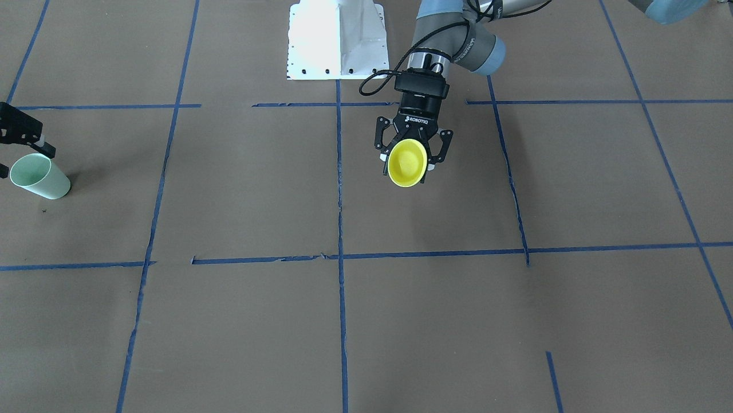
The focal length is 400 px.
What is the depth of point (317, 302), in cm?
79.3
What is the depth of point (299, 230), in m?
0.853
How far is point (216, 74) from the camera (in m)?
1.015
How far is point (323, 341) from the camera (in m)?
0.764
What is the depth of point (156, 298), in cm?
78.2
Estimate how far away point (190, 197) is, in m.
0.876
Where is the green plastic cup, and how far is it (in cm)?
(34, 172), 83.2 cm
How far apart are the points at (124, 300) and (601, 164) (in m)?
1.102
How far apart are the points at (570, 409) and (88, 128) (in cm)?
119.7
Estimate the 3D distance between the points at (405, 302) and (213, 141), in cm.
57.7
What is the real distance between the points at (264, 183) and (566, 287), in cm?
69.1
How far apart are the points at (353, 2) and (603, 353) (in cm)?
91.8
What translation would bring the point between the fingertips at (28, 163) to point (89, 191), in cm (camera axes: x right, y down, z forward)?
-5.4, 3.5, 21.8
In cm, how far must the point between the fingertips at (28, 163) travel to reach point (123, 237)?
23.0
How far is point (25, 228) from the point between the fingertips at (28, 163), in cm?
26.2
